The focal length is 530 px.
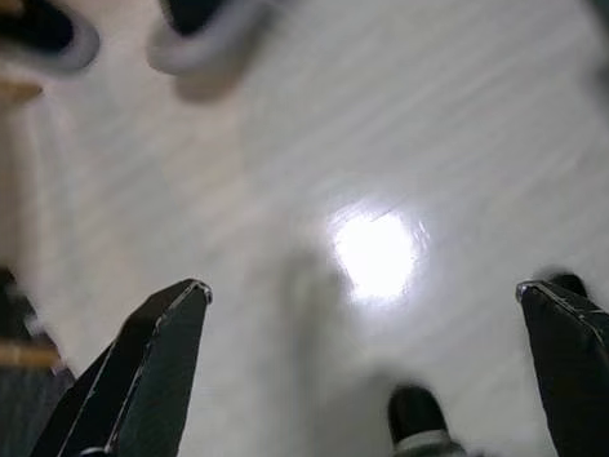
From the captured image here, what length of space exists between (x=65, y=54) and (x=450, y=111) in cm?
56.0

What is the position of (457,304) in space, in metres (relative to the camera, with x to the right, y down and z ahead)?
(0.189, 0.093, 0.640)

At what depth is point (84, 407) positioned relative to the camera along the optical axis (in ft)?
0.24

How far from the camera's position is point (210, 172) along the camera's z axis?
69.9cm

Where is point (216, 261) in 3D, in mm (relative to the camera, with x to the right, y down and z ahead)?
(-112, 42, 677)

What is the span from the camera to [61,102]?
806mm

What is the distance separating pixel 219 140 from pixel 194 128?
0.143 ft

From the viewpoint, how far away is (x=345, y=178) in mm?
667

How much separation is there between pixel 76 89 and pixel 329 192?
42.7 cm

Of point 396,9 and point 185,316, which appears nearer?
point 185,316

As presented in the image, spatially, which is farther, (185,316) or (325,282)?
(325,282)

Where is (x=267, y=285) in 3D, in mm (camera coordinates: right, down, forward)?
(-46, 72, 664)

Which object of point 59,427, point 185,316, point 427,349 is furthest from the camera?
point 427,349

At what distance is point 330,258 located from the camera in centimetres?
66.1

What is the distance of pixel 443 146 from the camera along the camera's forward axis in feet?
2.15

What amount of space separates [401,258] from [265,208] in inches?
7.26

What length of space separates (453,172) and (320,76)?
21.4cm

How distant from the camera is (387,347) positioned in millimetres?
643

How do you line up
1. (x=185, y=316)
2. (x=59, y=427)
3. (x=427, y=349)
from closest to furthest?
1. (x=59, y=427)
2. (x=185, y=316)
3. (x=427, y=349)

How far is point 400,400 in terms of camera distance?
2.024ft

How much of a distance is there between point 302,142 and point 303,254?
145 millimetres

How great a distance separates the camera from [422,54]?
68.0 cm
